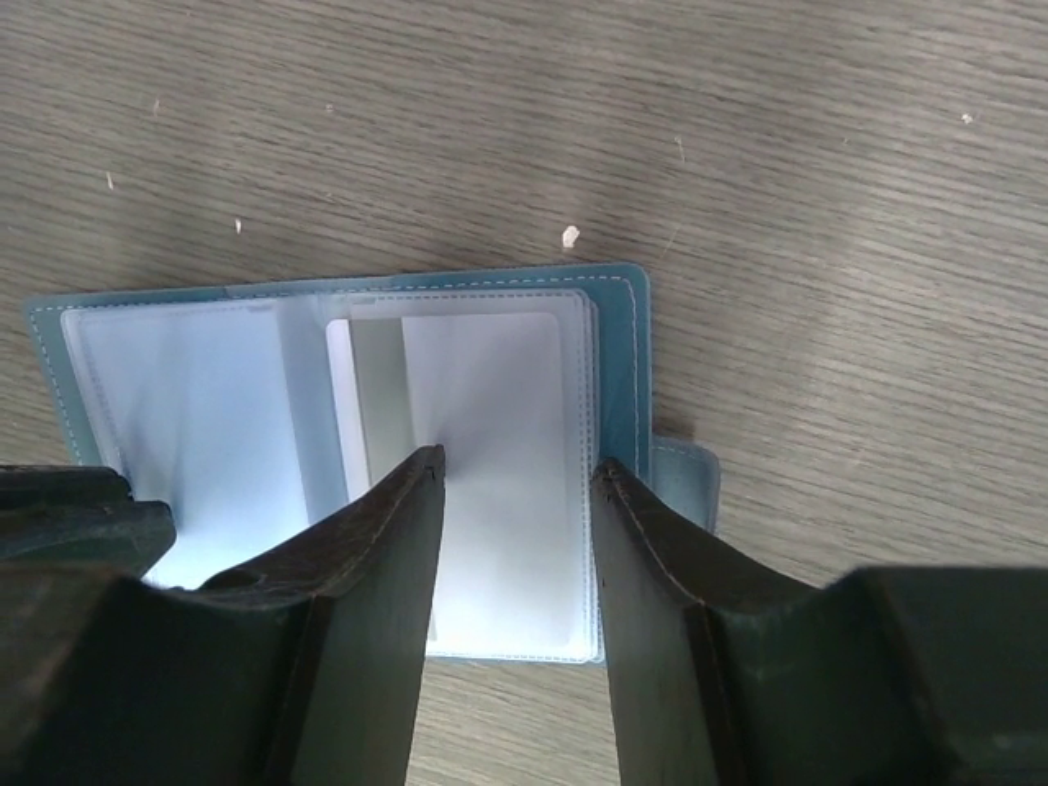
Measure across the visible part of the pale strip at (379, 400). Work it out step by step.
True span ≈ 1.3 cm
Endpoints: (357, 403), (407, 397)
Apparent span = sqrt((407 - 357)^2 + (403 - 397)^2) = 50 px
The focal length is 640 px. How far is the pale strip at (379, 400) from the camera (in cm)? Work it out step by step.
Depth = focal length * true span / apparent span = 640 * 1.3 / 50 = 16.6 cm
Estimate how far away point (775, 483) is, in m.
0.152
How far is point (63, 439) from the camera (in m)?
0.179
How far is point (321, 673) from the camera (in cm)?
6.1
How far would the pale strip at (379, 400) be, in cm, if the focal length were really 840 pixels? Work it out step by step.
Depth = focal length * true span / apparent span = 840 * 1.3 / 50 = 21.8 cm
